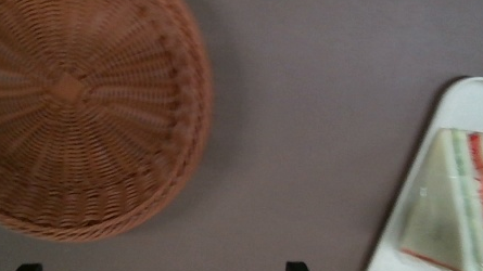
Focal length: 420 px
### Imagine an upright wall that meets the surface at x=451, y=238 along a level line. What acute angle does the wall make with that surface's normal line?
87 deg

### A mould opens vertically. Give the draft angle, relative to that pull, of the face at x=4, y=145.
86 deg

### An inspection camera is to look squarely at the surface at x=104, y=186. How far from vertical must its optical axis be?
29 deg

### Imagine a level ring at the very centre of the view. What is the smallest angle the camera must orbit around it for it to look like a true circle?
13 deg

